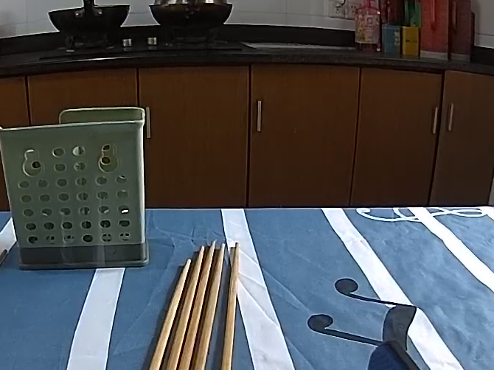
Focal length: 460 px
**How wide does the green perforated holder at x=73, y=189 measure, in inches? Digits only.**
5

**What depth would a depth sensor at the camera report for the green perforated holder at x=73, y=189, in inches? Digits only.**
16

